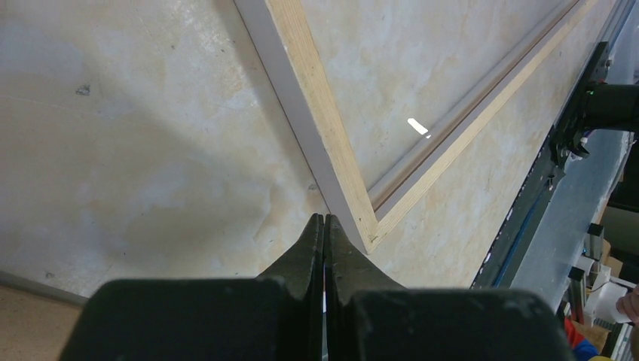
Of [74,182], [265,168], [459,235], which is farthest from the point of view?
[459,235]

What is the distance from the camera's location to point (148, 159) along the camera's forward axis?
0.122 m

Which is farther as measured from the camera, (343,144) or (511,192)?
(511,192)

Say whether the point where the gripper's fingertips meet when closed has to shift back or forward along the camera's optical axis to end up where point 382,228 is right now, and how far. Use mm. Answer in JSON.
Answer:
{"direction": "forward", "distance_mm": 49}

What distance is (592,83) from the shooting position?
46.1 centimetres

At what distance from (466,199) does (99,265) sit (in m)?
0.295

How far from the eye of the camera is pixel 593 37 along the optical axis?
0.458m

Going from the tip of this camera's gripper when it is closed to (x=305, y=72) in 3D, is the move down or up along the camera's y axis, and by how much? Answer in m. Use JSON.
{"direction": "up", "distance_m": 0.064}

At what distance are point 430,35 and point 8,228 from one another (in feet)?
0.764

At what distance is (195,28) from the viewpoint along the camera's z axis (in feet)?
0.399

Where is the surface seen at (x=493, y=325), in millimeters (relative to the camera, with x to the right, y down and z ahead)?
(16, 14, 31)

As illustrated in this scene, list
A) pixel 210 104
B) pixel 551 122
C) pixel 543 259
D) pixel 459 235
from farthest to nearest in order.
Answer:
pixel 543 259 > pixel 551 122 > pixel 459 235 > pixel 210 104

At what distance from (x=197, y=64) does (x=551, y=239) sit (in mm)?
649

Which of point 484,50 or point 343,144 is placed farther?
point 484,50

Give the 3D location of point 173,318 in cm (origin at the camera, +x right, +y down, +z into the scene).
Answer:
(-1.5, 1.3, 3.1)

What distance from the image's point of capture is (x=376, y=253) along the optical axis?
0.235 m

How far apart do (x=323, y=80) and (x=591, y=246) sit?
0.991 metres

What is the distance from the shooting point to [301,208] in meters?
0.178

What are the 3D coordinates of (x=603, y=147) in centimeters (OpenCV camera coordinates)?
(58.5, -6.9, 67.7)

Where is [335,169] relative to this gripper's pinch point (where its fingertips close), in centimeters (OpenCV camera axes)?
(0.5, -2.5, 1.1)

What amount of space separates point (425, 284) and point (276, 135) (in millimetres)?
220

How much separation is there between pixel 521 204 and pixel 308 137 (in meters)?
0.383

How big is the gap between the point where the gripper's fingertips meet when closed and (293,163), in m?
0.037

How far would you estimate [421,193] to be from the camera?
222 mm

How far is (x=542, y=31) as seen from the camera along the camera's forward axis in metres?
0.318

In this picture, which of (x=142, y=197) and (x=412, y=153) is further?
(x=412, y=153)

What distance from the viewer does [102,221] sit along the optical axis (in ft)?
0.383
